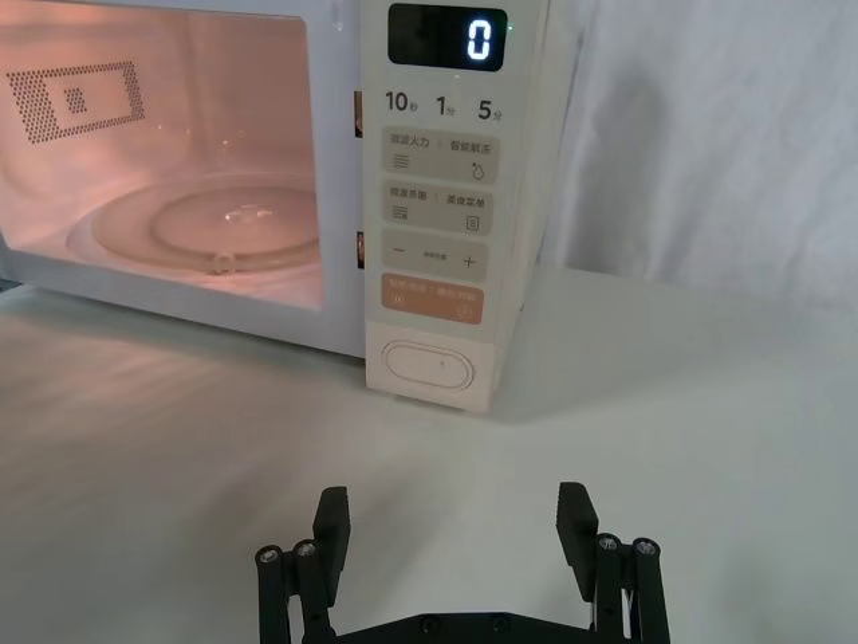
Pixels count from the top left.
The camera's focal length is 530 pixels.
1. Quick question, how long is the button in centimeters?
5.7
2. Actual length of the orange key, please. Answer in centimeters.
5.7
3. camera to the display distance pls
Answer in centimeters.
22.6
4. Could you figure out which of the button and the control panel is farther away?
button
